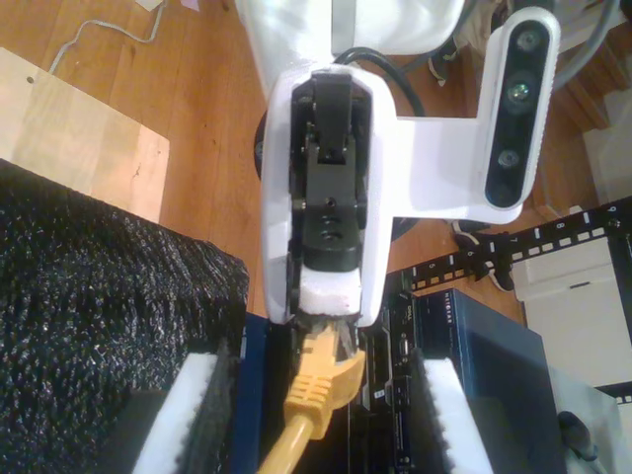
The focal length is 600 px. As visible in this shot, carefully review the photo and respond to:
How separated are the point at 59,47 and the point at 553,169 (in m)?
2.758

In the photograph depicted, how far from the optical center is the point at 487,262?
599mm

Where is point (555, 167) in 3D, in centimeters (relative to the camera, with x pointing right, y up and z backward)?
(136.7, 39.7, -356.6)

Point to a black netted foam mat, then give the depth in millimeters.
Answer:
(90, 297), 535 millimeters

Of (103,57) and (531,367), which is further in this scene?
(103,57)

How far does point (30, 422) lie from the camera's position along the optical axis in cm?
47.2

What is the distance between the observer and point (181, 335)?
23.52 inches

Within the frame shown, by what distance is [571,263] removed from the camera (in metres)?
2.968

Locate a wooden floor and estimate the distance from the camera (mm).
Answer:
[198,110], 2066 mm

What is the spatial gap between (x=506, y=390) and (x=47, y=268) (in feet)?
1.493

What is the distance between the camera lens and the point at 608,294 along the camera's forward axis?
9.085ft

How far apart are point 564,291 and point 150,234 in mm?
2707

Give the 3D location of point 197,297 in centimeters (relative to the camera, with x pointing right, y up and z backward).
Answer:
(-13.0, -6.5, -62.5)

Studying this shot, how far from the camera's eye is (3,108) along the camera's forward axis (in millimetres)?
638

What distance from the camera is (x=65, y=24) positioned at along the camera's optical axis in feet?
5.807

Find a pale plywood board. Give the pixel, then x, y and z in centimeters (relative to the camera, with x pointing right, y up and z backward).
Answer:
(69, 138), at (-28.8, 10.9, -68.9)

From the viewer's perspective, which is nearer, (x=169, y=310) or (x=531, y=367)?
(x=169, y=310)

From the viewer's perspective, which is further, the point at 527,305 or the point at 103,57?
the point at 527,305

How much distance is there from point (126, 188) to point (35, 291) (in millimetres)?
242

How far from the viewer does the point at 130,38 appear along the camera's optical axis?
1.924 metres
